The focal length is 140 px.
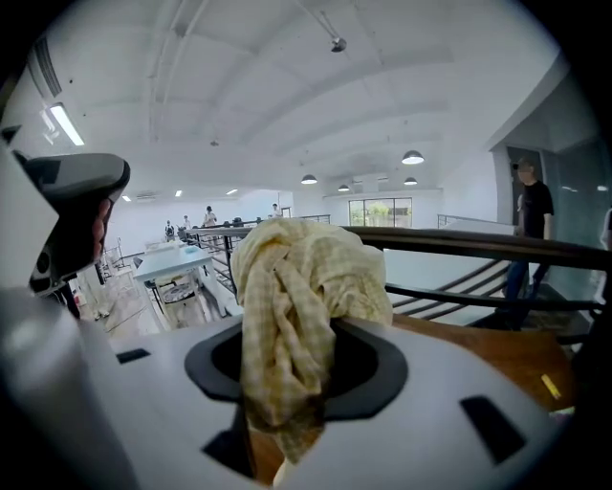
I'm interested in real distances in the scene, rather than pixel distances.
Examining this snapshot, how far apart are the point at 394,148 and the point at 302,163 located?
10.650ft

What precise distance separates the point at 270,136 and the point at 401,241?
14.488 ft

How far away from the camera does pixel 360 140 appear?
3.526m

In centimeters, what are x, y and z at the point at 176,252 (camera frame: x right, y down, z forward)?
(-166.1, 9.7, 160.5)

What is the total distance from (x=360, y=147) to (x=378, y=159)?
108.7 centimetres

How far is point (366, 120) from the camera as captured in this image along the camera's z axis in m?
2.687

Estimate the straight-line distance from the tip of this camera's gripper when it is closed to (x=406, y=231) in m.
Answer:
0.478

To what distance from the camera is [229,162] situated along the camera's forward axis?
3.568 m

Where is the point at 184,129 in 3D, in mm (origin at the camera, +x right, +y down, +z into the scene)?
(-2667, -2663, 2251)

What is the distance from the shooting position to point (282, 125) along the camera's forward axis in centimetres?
304.0

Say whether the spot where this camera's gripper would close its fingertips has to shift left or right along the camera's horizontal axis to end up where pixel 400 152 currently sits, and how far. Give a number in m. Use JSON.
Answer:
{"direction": "right", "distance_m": 3.385}

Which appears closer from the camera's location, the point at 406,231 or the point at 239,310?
the point at 406,231

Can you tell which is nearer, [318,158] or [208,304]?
[208,304]

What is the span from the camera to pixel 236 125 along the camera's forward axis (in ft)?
9.130

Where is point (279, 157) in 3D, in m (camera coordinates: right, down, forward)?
(-0.707, -3.095, 4.635)

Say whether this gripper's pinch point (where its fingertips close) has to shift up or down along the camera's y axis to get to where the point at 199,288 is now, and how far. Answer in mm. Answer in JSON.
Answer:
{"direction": "down", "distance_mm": 696}

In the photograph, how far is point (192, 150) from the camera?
2.763 m

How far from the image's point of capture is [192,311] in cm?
153.4

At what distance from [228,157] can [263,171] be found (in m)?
1.262

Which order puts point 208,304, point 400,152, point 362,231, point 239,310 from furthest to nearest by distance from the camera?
point 400,152 > point 208,304 > point 239,310 > point 362,231

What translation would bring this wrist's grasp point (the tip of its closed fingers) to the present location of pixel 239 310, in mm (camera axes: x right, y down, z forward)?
(-649, 663, 1330)

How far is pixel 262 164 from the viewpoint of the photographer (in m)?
4.331

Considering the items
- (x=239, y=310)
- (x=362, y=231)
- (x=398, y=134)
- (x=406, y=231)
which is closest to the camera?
(x=406, y=231)

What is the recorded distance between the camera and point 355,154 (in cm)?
428.1

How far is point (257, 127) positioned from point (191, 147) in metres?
1.755

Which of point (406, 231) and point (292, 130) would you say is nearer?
point (406, 231)

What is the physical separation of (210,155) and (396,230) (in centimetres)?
447.5
